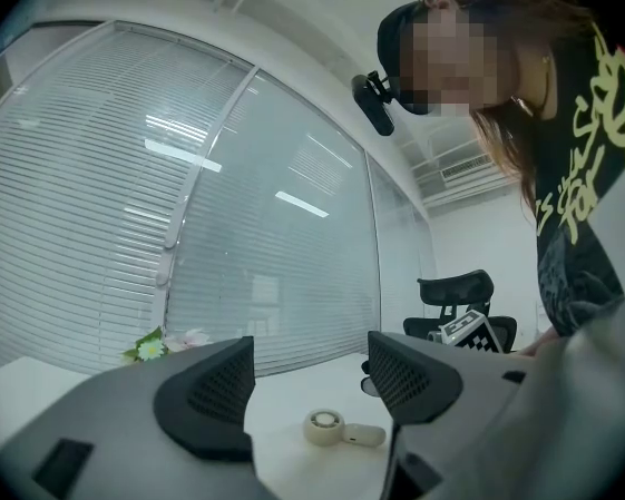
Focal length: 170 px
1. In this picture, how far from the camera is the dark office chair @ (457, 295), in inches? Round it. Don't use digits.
Twenty-two inches
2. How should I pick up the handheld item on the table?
Grip it gently by its handle.
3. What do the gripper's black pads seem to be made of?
Textured rubber or soft plastic.
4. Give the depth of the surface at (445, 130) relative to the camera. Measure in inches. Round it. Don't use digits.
Seventy-seven inches
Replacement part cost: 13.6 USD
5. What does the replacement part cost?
The replacement part costs 13.6 USD.
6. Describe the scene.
A gripper with two dark-padded jaws reaches over a white table in a bright office with glass partitions and blinds. A small cream-coloured device with a round head lies between the jaws, and some flowers are to the left. On the right, a person in a black top with yellowish lettering leans in, with a black chair behind.
